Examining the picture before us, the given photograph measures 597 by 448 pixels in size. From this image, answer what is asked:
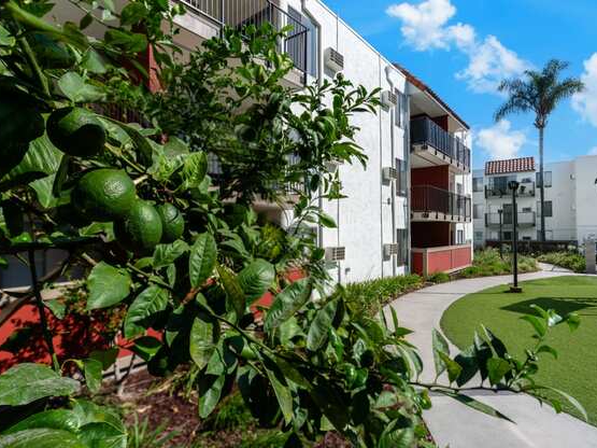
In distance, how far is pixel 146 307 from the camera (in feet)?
2.68

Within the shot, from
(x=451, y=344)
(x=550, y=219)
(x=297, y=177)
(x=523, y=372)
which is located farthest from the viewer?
(x=550, y=219)

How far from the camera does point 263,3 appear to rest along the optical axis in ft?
31.9

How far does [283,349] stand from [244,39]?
2466mm

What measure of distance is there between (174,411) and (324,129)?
4090 millimetres

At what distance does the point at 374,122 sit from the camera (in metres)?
14.0

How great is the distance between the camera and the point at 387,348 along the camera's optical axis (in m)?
1.43

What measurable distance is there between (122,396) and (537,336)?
196 inches

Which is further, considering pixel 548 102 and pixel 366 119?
pixel 548 102

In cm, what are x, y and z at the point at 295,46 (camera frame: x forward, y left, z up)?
(999, 9, 535)

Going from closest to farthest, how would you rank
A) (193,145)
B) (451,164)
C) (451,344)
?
(193,145) < (451,344) < (451,164)

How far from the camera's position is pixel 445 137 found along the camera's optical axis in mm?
18816

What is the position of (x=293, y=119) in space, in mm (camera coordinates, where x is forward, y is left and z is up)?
(2203, 35, 700)

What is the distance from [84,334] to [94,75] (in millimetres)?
4293

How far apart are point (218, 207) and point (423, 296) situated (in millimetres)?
12255

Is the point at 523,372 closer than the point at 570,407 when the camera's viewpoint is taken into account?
Yes

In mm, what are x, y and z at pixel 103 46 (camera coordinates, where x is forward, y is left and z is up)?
(1004, 590, 536)

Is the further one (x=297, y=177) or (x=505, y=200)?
(x=505, y=200)

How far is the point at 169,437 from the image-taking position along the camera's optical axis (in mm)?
3433

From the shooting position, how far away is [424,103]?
18.1 m

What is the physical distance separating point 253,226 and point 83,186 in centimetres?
123

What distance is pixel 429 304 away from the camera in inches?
429

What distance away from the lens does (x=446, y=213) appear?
18.5 m
